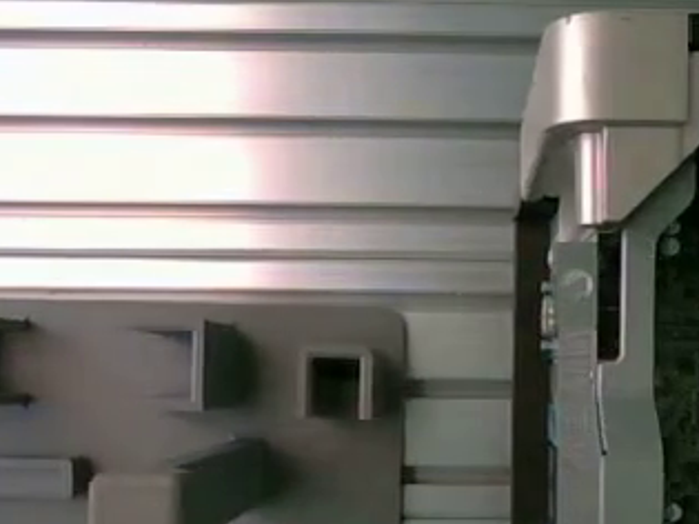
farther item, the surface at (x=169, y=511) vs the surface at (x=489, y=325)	The surface at (x=489, y=325).
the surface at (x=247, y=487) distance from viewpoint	37.7 cm.
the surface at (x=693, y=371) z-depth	36.6 cm.
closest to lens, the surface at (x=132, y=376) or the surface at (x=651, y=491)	The surface at (x=651, y=491).
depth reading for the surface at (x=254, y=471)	38.9 cm.
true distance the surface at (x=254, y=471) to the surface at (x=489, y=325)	12.4 cm.
